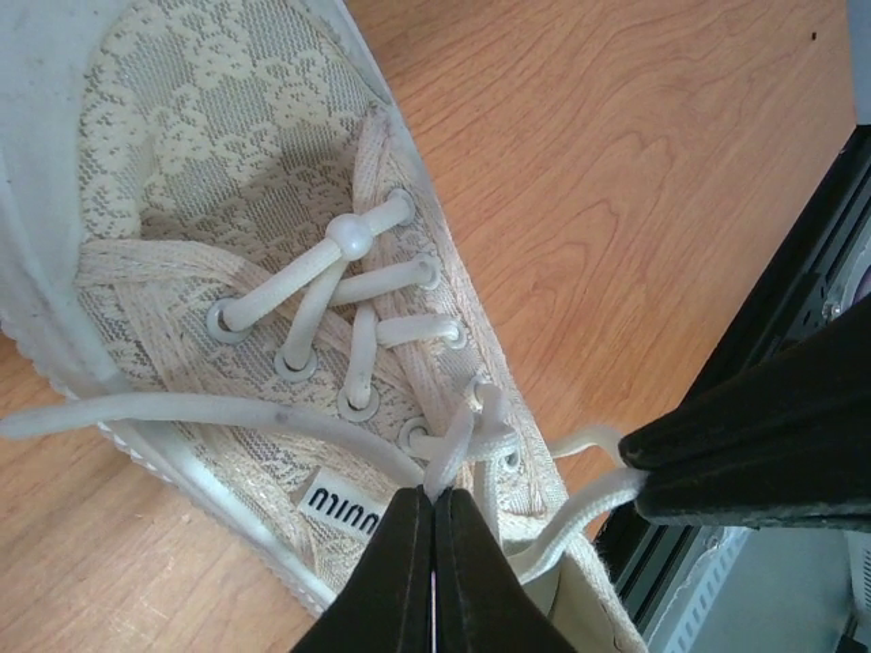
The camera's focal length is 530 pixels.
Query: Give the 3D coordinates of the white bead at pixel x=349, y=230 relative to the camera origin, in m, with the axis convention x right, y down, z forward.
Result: -0.016, -0.020, 0.108
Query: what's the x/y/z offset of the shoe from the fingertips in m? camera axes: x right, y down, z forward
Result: -0.040, -0.045, 0.010
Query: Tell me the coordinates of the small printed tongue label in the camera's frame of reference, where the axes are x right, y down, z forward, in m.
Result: -0.021, 0.038, 0.116
